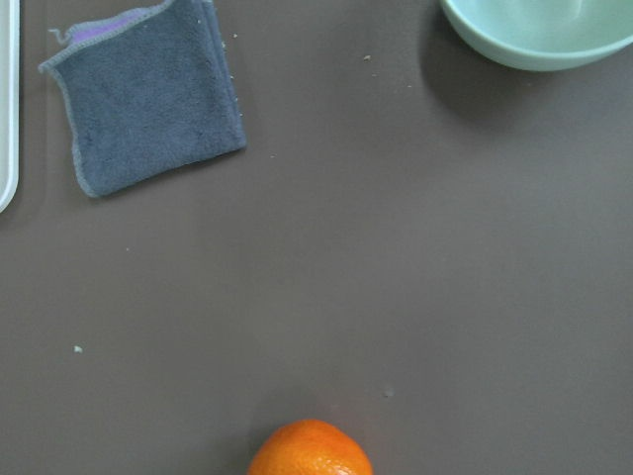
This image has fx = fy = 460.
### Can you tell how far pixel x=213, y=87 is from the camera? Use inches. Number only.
12.4

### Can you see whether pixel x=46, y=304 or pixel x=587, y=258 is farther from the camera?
pixel x=46, y=304

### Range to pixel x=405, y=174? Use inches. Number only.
11.7

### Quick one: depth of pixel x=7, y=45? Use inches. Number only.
14.0

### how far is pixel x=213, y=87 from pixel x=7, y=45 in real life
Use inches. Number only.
7.2

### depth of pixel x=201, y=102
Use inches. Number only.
12.5

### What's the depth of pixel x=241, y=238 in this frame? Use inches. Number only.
12.4

